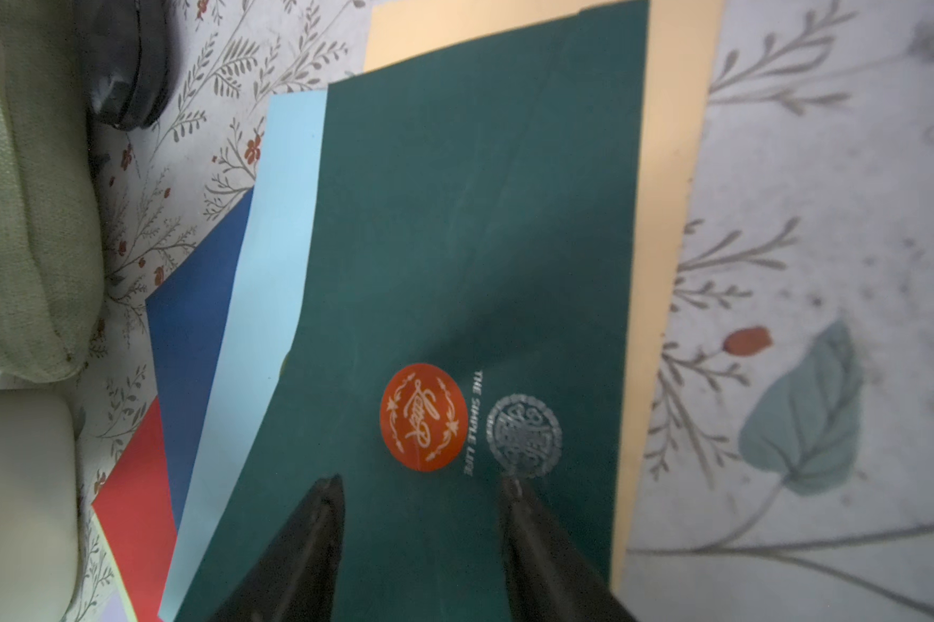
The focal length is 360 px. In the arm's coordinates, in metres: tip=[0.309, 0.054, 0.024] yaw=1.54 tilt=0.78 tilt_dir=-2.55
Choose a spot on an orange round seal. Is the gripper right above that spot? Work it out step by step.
Orange round seal: pixel (423, 417)
Spot straight below the gripper: (446, 484)
Offset right in the picture ~ -0.008 m
Offset up in the picture ~ 0.019 m
Picture right, in the arm's axes = (cos(yaw), sin(yaw)) = (cos(1.54), sin(1.54)) = (0.031, 1.000)
Picture up, in the arm's axes = (-sin(yaw), cos(yaw)) = (-1.000, 0.031)
Move = offset right * picture right + offset up * picture up = -0.008 * (0.031, 1.000) + 0.019 * (-1.000, 0.031) = (-0.019, -0.007) m
New position = tip + move = (0.309, 0.054) + (-0.019, -0.007) = (0.290, 0.047) m
Length of the move = sqrt((-0.019)**2 + (-0.007)**2) = 0.02025 m
Lined up (within 0.02 m)? 0.02025 >= 0.02, so no
